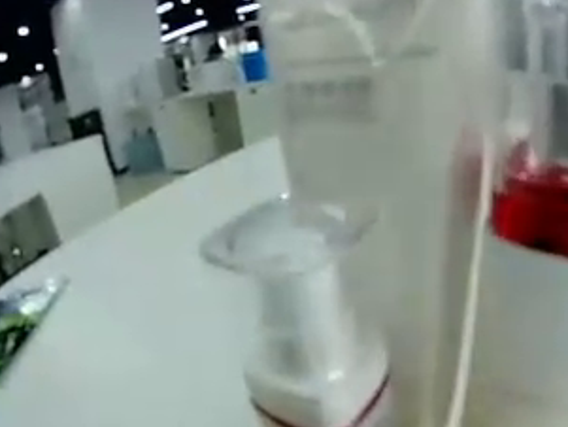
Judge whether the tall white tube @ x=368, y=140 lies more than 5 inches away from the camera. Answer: No
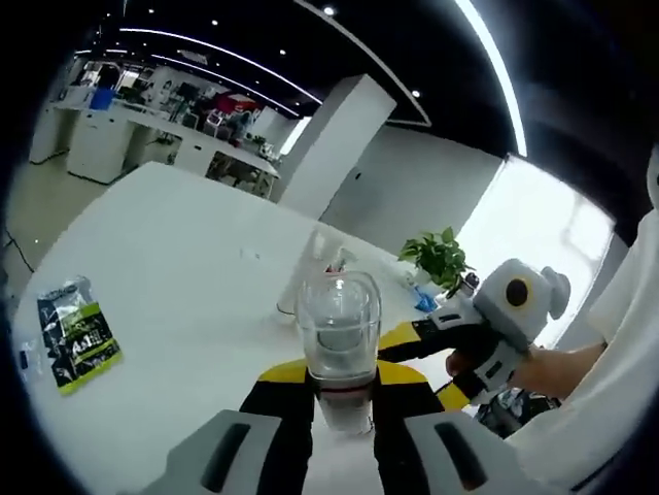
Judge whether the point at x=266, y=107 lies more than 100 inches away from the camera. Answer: Yes
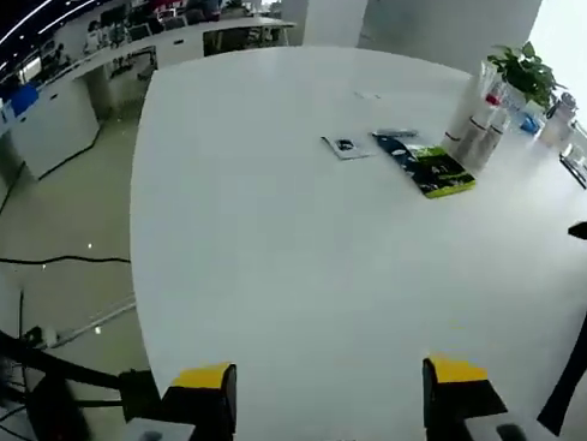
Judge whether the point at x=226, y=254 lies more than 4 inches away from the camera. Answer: Yes
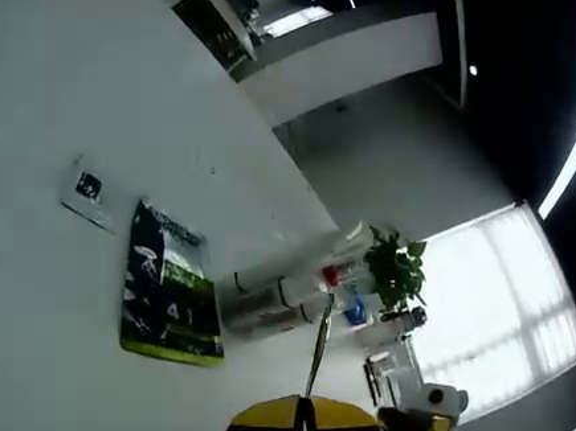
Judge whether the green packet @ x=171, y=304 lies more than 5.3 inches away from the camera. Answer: Yes
